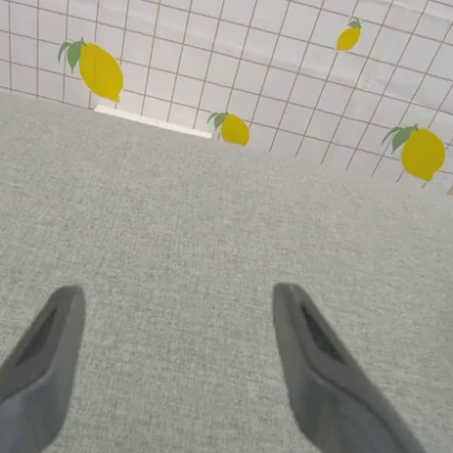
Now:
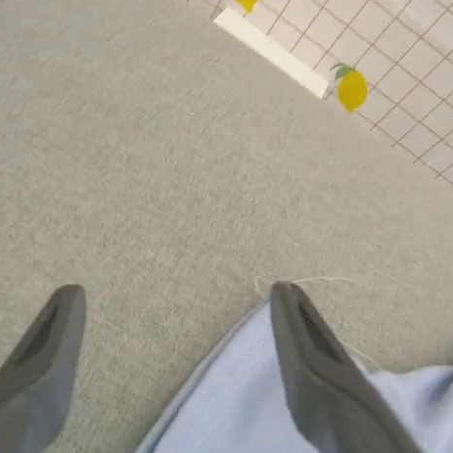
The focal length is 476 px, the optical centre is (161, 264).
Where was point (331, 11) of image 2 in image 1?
[185, 74]
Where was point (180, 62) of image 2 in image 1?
[5, 134]
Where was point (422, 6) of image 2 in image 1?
[257, 40]
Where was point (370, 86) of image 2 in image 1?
[248, 122]
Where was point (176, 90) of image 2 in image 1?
[2, 155]
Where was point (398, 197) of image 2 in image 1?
[256, 177]
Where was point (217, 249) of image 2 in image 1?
[60, 269]
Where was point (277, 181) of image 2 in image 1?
[119, 197]
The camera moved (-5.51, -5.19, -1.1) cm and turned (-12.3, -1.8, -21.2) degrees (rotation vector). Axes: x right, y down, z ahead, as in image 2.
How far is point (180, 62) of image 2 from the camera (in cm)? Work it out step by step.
Match in image 1: (5, 134)
Lens distortion: small
With the camera's turn undone = (5, 134) rotated by (12.3, 1.8, 21.2) degrees = (89, -32)
Parallax in y = -32 - 62 = -94 px
Pixels from centre = -32 - 264 = -296 px
Depth = (focal length * move down - pixels from centre * move ahead) / parallax = (476 * (-5.19) - (-296) * (-1.1)) / (-94) = (-2470.44 - 325.6) / (-94) = -2796.04 / (-94) = 29.7 cm
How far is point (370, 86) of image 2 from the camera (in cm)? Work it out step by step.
Match in image 1: (248, 122)
Lens distortion: small
With the camera's turn undone = (248, 122) rotated by (12.3, 1.8, 21.2) degrees = (341, 52)
Parallax in y = 52 - 86 = -34 px
Pixels from centre = 52 - 264 = -212 px
Depth = (focal length * move down - pixels from centre * move ahead) / parallax = (476 * (-5.19) - (-212) * (-1.1)) / (-34) = (-2470.44 - 233.2) / (-34) = -2703.64 / (-34) = 79.5 cm
